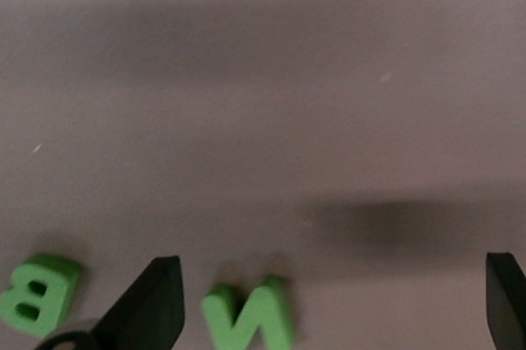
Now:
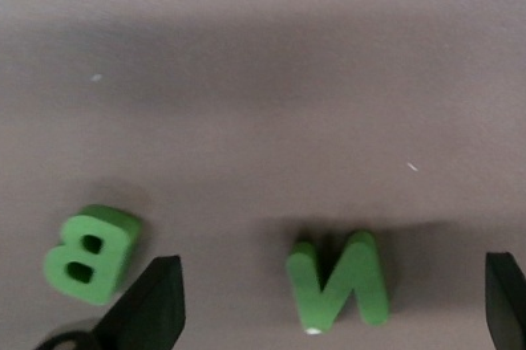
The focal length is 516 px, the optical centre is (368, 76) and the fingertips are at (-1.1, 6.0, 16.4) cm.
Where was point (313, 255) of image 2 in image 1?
[226, 296]
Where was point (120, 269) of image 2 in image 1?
[62, 309]
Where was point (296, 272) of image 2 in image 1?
[210, 312]
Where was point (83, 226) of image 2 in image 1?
[29, 272]
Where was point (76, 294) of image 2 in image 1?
[26, 330]
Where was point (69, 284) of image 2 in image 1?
[19, 321]
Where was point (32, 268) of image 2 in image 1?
out of view
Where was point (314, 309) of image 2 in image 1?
[227, 342]
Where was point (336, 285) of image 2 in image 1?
[245, 322]
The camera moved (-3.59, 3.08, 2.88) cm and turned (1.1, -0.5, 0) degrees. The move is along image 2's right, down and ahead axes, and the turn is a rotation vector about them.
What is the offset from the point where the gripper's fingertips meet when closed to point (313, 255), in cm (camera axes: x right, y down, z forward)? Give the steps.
Match in image 1: (226, 296)
Lens distortion: small
Corrected for the turn = (226, 296) rotated by (-1.1, 0.5, 0) degrees = (230, 307)
Shift in x = 230 - 313 = -83 px
Pixels from centre = 230 - 368 = -138 px
Depth = (focal length · move right - pixels from centre · move ahead) / shift = (516 · (-3.59) - (-138) · 2.88) / (-83) = (-1852.44 - (-397.44)) / (-83) = -1455 / (-83) = 17.5 cm
Right of the camera = (x - centre x) · depth / focal length = (313 - 368) · 17.5 / 516 = -1.9 cm
Down from the camera = (y - centre y) · depth / focal length = (255 - 76) · 17.5 / 516 = 6.1 cm
Offset = (right, down, depth) - fingertips = (-1.9, 6.1, 17.5) - (-1.1, 6.0, 16.4) = (-0.8, 0.1, 1.1) cm
If I closed now, would that point be between the fingertips? maybe
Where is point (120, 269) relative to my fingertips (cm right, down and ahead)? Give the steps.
Match in image 1: (62, 309)
Lens distortion: small
Corrected for the turn = (62, 309) rotated by (-1.1, 0.5, 0) degrees = (65, 320)
Shift in x = 65 - 120 = -55 px
Pixels from centre = 65 - 368 = -303 px
Depth = (focal length · move right - pixels from centre · move ahead) / shift = (516 · (-3.59) - (-303) · 2.88) / (-55) = (-1852.44 - (-872.64)) / (-55) = -979.8 / (-55) = 17.8 cm
Right of the camera ≈ -8.7 cm
Down from the camera ≈ 6.8 cm
Offset = (right, down, depth) - fingertips = (-8.7, 6.8, 17.8) - (-1.1, 6.0, 16.4) = (-7.6, 0.8, 1.4) cm
If I closed now, would that point be between the fingertips? no
